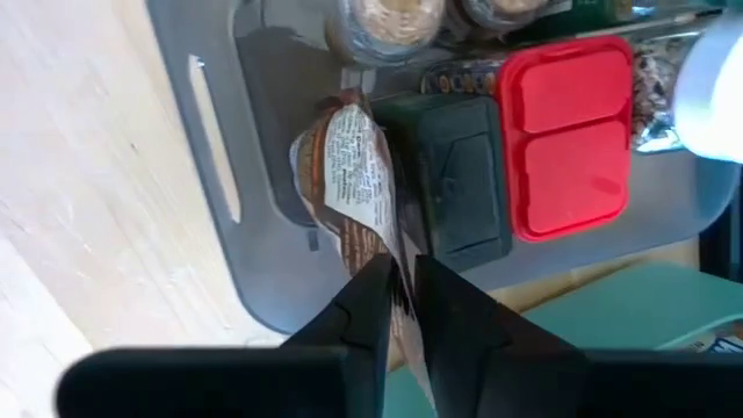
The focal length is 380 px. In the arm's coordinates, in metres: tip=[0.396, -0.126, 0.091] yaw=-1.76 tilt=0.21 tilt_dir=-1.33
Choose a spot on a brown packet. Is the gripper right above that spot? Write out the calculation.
Brown packet: pixel (348, 174)
Where the gripper would land: (354, 190)
Error right in the image ~ -0.014 m
Error up in the image ~ 0.026 m
Image right, in the arm's axes = (cos(yaw), sin(yaw)) = (cos(-1.76), sin(-1.76)) = (-0.188, -0.982)
Image up, in the arm's axes = (-sin(yaw), cos(yaw)) = (0.982, -0.188)
Move = error right * image right + error up * image up = -0.014 * (-0.188, -0.982) + 0.026 * (0.982, -0.188) = (0.028, 0.009) m
New position = tip + move = (0.396, -0.126) + (0.028, 0.009) = (0.424, -0.117) m
Length of the move = sqrt(0.028**2 + 0.009**2) = 0.029 m
Lined up (within 0.02 m)? 0.029 >= 0.02, so no
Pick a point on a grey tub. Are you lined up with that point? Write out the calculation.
Grey tub: pixel (221, 163)
Where the gripper would land: (354, 190)
Error right in the image ~ -0.067 m
Error up in the image ~ 0.017 m
Image right, in the arm's axes = (cos(yaw), sin(yaw)) = (cos(-1.76), sin(-1.76)) = (-0.188, -0.982)
Image up, in the arm's axes = (-sin(yaw), cos(yaw)) = (0.982, -0.188)
Move = error right * image right + error up * image up = -0.067 * (-0.188, -0.982) + 0.017 * (0.982, -0.188) = (0.029, 0.063) m
New position = tip + move = (0.396, -0.126) + (0.029, 0.063) = (0.425, -0.063) m
Length of the move = sqrt(0.029**2 + 0.063**2) = 0.069 m
Lined up (within 0.02 m)? 0.069 >= 0.02, so no
